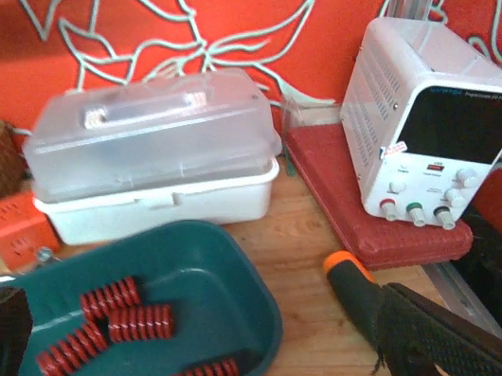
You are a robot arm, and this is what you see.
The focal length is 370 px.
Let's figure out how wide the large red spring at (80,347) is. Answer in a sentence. The large red spring at (80,347) is approximately 0.027 meters in width.
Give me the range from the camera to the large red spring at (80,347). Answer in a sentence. The distance between the lens and the large red spring at (80,347) is 0.306 meters.
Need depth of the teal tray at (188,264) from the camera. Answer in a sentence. Seen from the camera, the teal tray at (188,264) lies at a depth of 0.382 meters.
